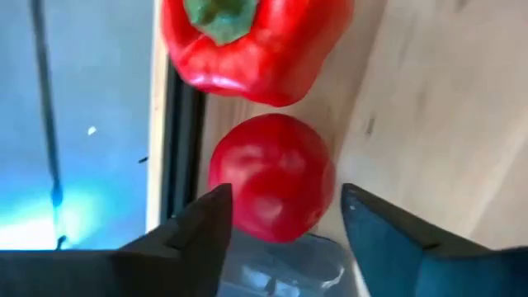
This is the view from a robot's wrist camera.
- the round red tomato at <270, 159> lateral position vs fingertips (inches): left: 0.3
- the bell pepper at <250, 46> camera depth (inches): 3.6
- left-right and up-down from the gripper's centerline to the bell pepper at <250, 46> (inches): left: 0.6, up: 2.3
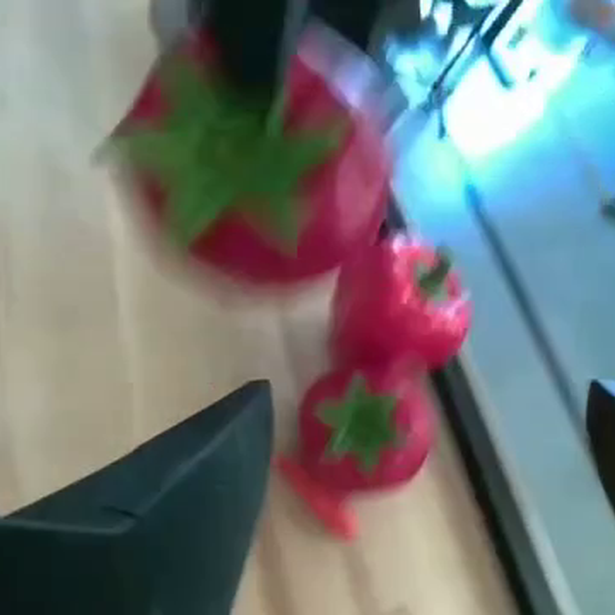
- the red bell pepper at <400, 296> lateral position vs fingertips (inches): left: 0.2
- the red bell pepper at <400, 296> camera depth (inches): 11.6
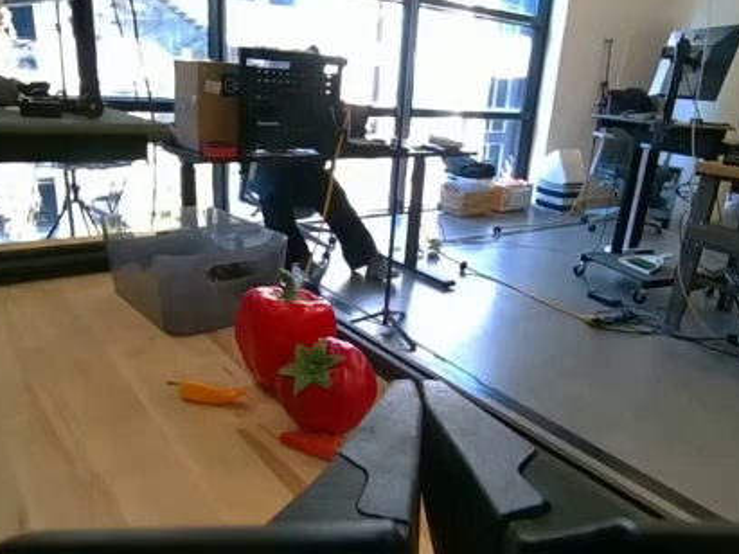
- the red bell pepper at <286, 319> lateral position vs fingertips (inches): left: 3.1
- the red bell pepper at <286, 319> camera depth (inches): 17.7
